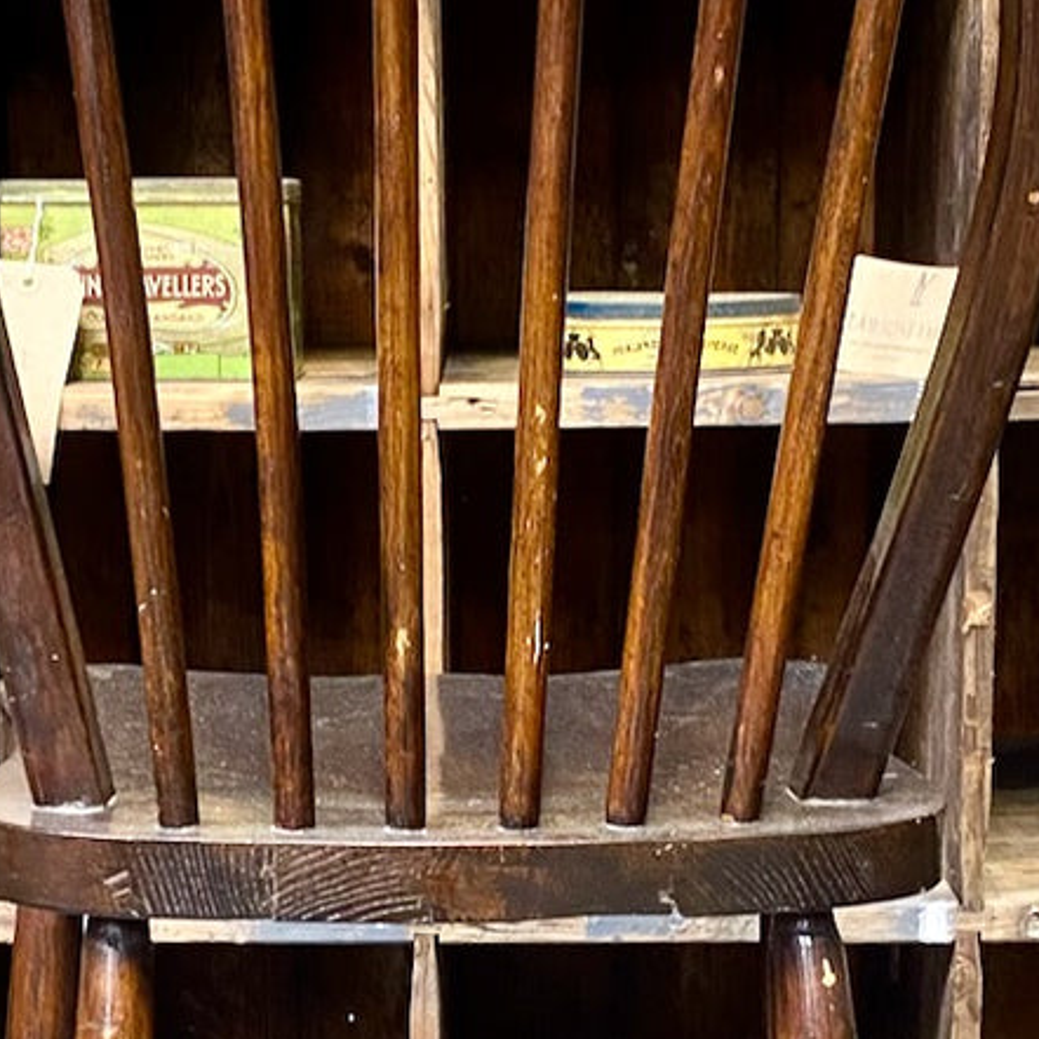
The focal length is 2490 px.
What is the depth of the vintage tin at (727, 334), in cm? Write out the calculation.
Endpoints: (563, 332), (798, 332)
Actual size ~ 16.2 cm
Apparent size = 798 - 563 = 235 px
Depth = focal length * actual size / apparent size = 2490 * 16.2 / 235 = 171.7 cm
